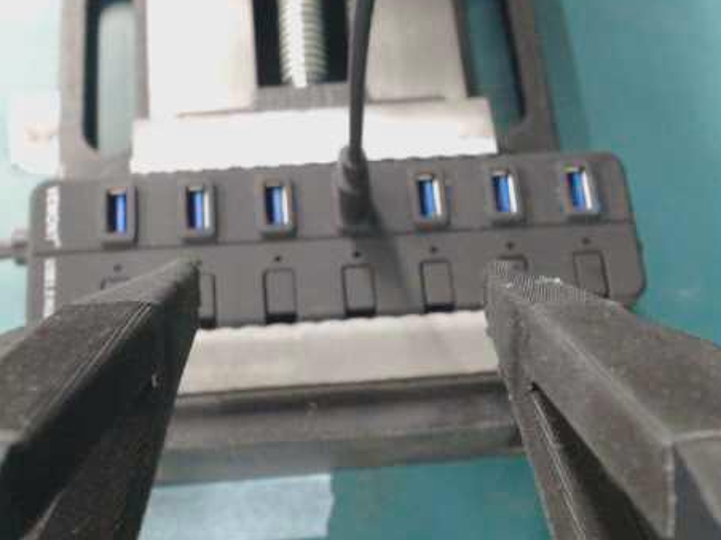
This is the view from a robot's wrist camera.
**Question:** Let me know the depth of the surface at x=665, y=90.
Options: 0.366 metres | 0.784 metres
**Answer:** 0.366 metres

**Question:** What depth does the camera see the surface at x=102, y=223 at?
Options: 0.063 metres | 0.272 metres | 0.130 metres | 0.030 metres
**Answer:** 0.272 metres

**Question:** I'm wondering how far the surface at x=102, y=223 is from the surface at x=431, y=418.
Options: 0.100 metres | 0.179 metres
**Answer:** 0.100 metres

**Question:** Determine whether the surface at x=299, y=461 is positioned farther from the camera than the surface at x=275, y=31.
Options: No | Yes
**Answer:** No

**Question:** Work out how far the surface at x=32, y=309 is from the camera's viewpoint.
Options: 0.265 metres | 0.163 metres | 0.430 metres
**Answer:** 0.265 metres

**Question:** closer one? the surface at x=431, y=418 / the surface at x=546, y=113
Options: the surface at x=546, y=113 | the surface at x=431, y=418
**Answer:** the surface at x=431, y=418

